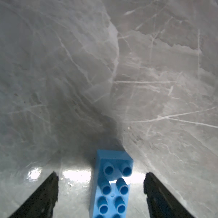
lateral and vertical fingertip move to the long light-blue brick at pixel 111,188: 6 mm right, 15 mm down
